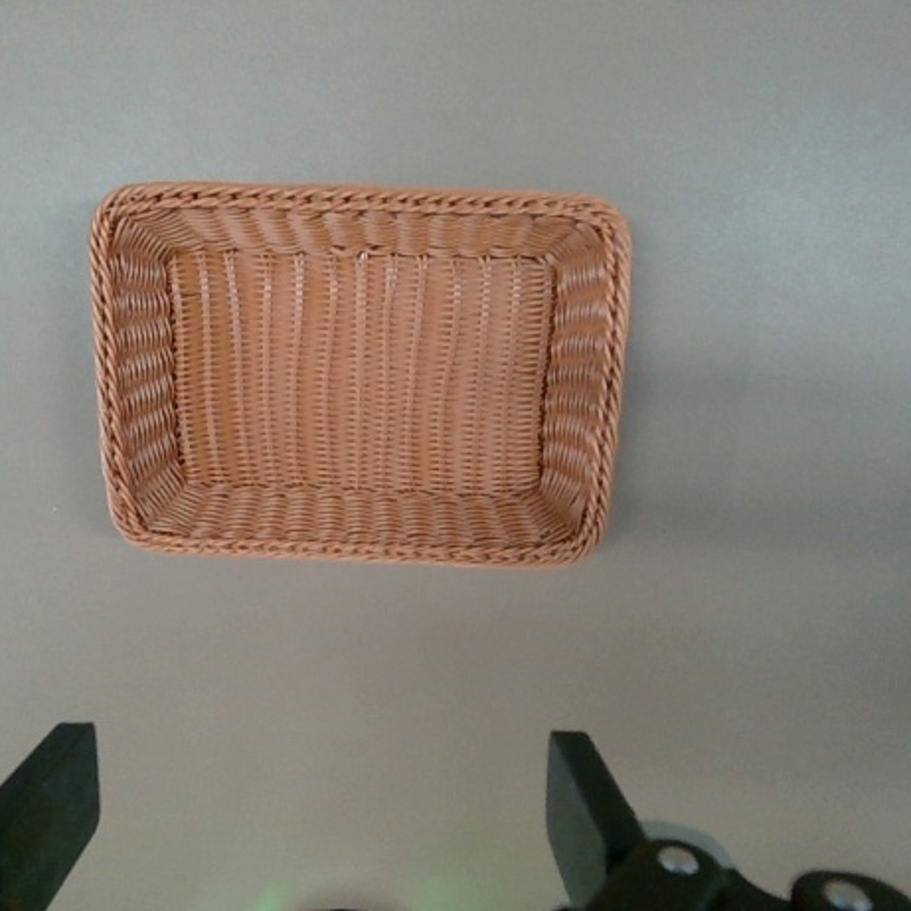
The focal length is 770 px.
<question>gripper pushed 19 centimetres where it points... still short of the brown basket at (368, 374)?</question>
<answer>yes</answer>
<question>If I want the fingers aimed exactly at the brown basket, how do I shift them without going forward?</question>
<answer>right 0.7 centimetres, then up 10.6 centimetres</answer>
